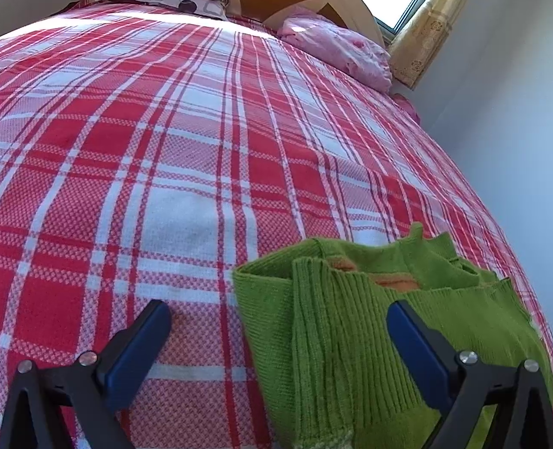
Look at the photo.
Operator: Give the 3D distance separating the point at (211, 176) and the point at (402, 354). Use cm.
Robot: 15
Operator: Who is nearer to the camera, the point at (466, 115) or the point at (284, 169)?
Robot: point at (284, 169)
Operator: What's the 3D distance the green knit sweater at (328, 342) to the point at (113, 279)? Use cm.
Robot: 10
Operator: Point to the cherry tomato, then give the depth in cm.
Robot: Not found.
